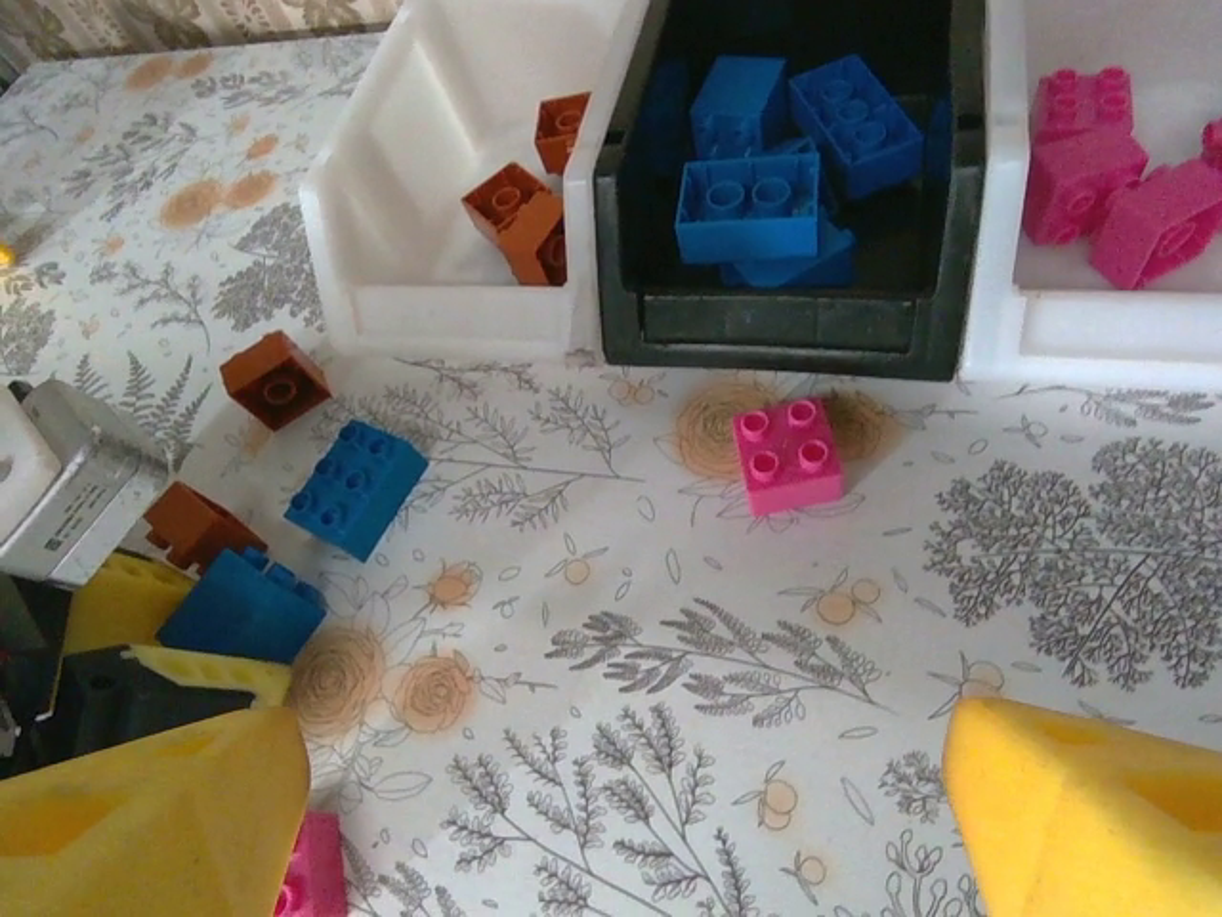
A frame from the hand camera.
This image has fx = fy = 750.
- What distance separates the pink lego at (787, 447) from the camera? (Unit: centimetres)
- 25.0 cm
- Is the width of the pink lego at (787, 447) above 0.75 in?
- yes
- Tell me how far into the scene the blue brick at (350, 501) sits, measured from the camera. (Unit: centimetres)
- 28.4 cm
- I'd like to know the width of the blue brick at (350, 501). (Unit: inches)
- 1.4 in
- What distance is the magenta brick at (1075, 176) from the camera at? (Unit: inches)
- 10.1 in
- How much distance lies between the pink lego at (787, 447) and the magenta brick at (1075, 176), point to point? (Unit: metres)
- 0.139 m
